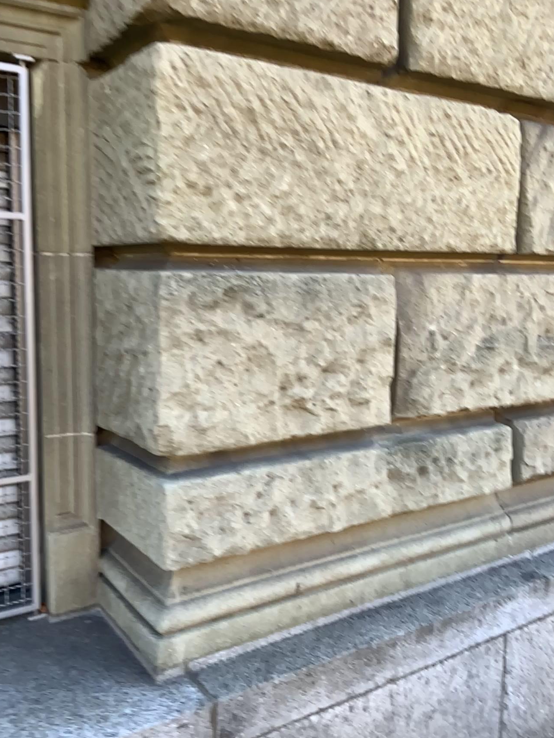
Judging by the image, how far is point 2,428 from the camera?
78.2 inches

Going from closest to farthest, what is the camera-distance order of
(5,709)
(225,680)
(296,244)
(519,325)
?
(5,709) → (225,680) → (296,244) → (519,325)

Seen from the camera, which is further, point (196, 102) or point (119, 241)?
point (119, 241)

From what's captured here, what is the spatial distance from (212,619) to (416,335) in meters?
1.00

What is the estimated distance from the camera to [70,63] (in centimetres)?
178

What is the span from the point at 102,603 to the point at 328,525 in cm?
67

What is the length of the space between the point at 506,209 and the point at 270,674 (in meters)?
1.60

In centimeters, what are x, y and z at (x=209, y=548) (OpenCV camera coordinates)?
(-17, 45, 174)

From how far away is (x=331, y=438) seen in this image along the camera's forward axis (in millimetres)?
1956

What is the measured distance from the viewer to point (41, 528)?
196cm

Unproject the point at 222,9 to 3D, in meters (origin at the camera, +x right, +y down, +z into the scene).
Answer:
(-0.13, -0.86, 1.60)

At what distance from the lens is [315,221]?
1817 mm

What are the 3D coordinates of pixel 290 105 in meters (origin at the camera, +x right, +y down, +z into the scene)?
(0.03, -0.67, 1.72)

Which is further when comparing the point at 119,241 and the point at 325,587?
the point at 325,587

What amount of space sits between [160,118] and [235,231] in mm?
317

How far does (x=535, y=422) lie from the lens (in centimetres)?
247

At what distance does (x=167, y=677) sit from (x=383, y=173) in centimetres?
143

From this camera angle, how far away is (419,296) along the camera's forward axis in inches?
82.8

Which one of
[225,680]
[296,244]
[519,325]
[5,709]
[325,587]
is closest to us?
[5,709]

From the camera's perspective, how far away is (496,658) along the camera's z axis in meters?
2.30

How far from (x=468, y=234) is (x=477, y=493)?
0.89m

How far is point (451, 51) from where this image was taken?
2.03 m

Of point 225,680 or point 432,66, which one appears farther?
point 432,66
